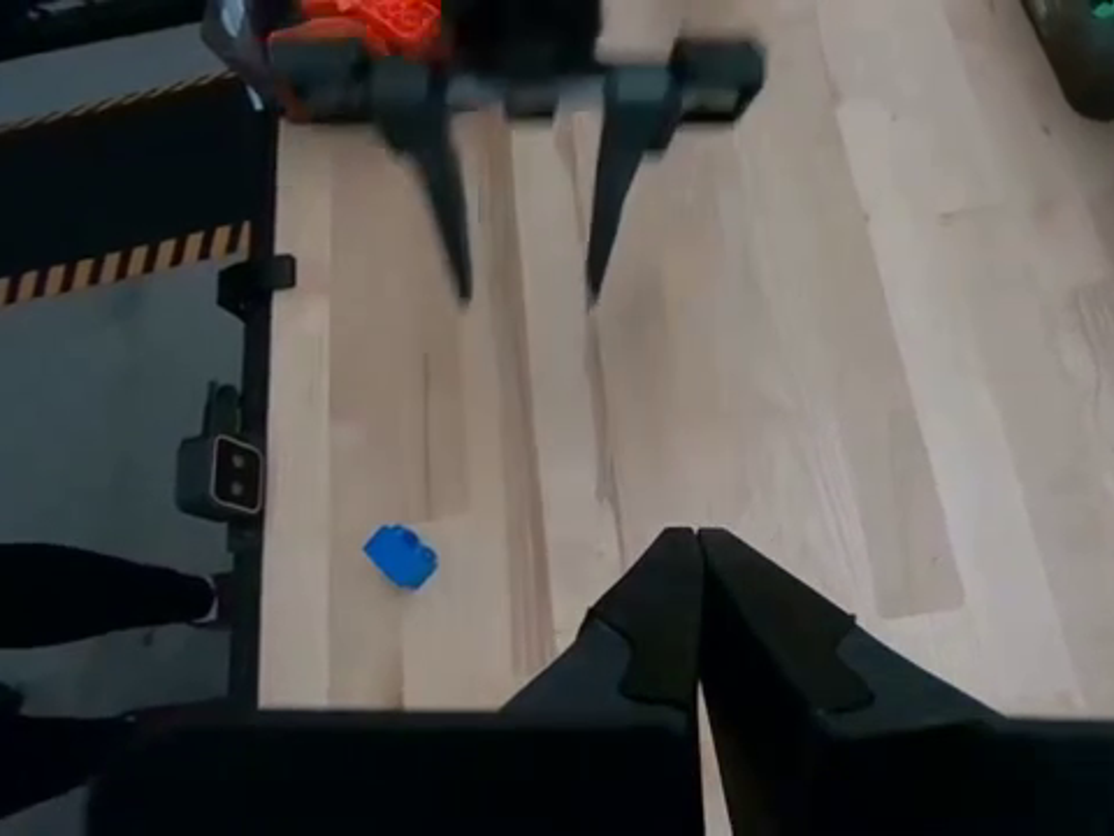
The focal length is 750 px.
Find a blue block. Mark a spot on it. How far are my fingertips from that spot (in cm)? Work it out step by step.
Where the fingertips would meet: pixel (703, 552), depth ≈ 10.9 cm
Blue block: pixel (402, 556), depth ≈ 43.6 cm
Forward = object depth - fingertip depth = 43.6 - 10.9 = 32.7 cm
Right of the fingertips ≈ -14.3 cm
Down from the fingertips ≈ 5.8 cm
Distance = √(forward² + right² + down²) = √(32.7² + (-14.3)² + 5.8²) = 36.2 cm
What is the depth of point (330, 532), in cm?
47.9
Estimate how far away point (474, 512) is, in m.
0.471
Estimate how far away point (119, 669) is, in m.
1.338
